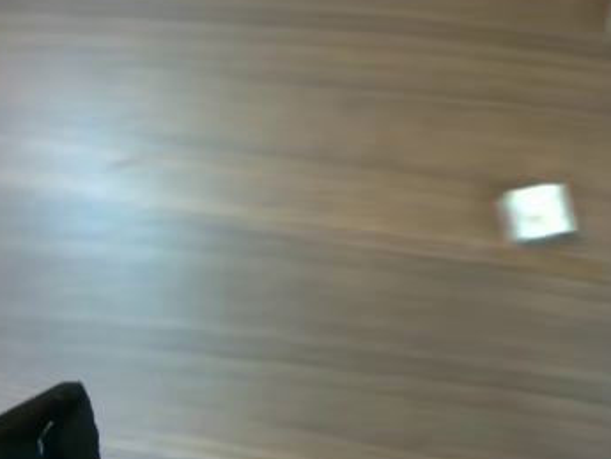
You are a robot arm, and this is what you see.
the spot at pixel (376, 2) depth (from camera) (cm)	40
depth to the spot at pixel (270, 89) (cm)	40
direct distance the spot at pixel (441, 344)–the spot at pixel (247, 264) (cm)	14
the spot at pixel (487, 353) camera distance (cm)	36
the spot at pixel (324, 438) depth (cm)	36
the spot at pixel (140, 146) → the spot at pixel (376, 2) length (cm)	19
